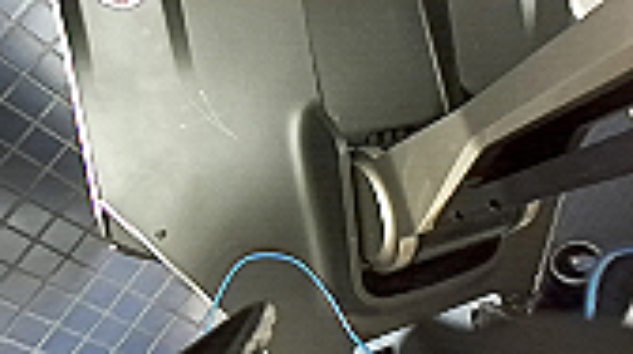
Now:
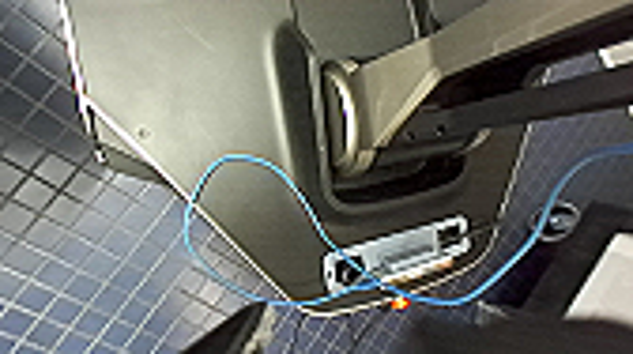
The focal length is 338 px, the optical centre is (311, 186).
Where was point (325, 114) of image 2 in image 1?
[356, 205]
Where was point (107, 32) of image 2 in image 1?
[123, 127]
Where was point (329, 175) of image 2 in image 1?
[360, 267]
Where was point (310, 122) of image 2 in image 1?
[341, 215]
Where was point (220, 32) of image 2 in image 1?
[243, 119]
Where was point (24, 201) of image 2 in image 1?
[29, 269]
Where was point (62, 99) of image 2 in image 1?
[70, 163]
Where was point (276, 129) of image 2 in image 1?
[303, 220]
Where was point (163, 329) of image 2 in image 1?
out of view
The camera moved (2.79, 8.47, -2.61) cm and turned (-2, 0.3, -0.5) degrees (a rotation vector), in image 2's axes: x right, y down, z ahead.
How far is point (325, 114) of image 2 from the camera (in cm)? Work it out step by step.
In image 1: (356, 205)
Lens distortion: small
With the camera's turn undone = (356, 205) rotated by (2, -0.3, 0.5) degrees = (354, 194)
Parallax in y = 194 - 114 = 80 px
Pixels from centre = 194 - 186 = 8 px
Depth = (focal length * move down - pixels from centre * move ahead) / parallax = (338 * 8.47 - 8 * (-2.61)) / 80 = (2862.86 - (-20.88)) / 80 = 2883.74 / 80 = 36.0 cm
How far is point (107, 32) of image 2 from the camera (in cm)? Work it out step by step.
In image 1: (123, 127)
Lens distortion: small
With the camera's turn undone = (123, 127) rotated by (2, -0.3, 0.5) degrees = (120, 113)
Parallax in y = 113 - 32 = 81 px
Pixels from centre = 113 - 186 = -73 px
Depth = (focal length * move down - pixels from centre * move ahead) / parallax = (338 * 8.47 - (-73) * (-2.61)) / 81 = (2862.86 - 190.53) / 81 = 2672.33 / 81 = 33.0 cm
